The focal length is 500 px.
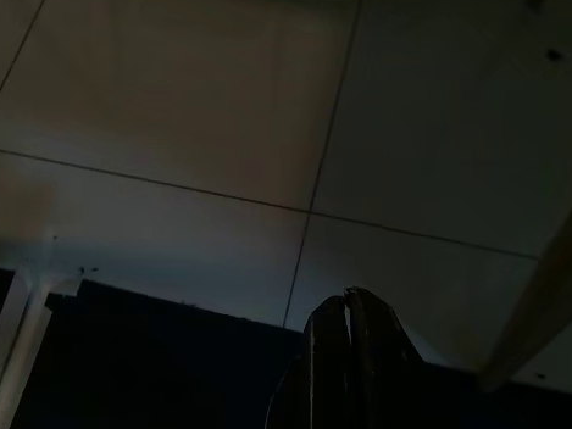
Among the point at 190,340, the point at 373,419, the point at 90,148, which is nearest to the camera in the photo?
the point at 373,419

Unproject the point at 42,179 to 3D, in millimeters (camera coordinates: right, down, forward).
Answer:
(-377, -54, 776)

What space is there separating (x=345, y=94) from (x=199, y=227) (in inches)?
12.61

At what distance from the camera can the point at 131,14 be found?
873 millimetres

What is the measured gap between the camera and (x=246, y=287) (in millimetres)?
701

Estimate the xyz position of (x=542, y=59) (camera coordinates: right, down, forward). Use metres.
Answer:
(0.425, -0.258, 0.800)

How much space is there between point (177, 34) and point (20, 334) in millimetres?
533

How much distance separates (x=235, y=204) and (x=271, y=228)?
6.7 cm

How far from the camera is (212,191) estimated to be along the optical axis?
0.758 m

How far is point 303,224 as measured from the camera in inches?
28.90

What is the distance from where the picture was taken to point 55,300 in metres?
0.700

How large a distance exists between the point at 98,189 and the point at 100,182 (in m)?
0.013

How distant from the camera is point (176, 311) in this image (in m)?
0.690

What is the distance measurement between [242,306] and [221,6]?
528 millimetres

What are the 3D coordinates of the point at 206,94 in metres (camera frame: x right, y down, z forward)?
(-0.130, -0.198, 0.819)

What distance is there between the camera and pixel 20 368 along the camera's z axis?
26.23 inches

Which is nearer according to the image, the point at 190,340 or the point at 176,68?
the point at 190,340

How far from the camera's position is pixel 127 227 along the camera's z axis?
73.9cm

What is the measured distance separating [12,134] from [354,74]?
0.563m

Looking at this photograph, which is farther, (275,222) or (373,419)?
(275,222)

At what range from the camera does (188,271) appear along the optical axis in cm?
71.2

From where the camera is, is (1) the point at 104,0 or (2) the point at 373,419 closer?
(2) the point at 373,419

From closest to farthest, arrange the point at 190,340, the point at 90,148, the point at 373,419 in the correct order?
the point at 373,419, the point at 190,340, the point at 90,148
